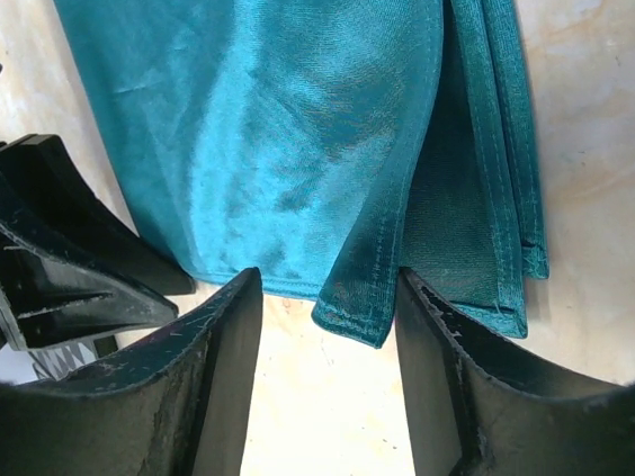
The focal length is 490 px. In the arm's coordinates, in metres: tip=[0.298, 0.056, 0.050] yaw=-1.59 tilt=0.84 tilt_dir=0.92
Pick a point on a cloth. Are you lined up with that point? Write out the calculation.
Cloth: at (302, 65)
Where the gripper would land, going straight down: (352, 261)
Error right in the image ≈ -0.044 m
Error up in the image ≈ 0.055 m
Image right, in the arm's axes = (cos(yaw), sin(yaw)) = (cos(-1.59), sin(-1.59)) = (-0.019, -1.000)
Image up, in the arm's axes = (-sin(yaw), cos(yaw)) = (1.000, -0.019)
Move = error right × image right + error up × image up = -0.044 × (-0.019, -1.000) + 0.055 × (1.000, -0.019) = (0.056, 0.043) m
New position = tip + move = (0.298, 0.056) + (0.056, 0.043) = (0.354, 0.099) m
Length of the move = √(0.056² + 0.043²) = 0.071 m
Lined up (within 0.02 m)? 0.071 ≥ 0.02, so no
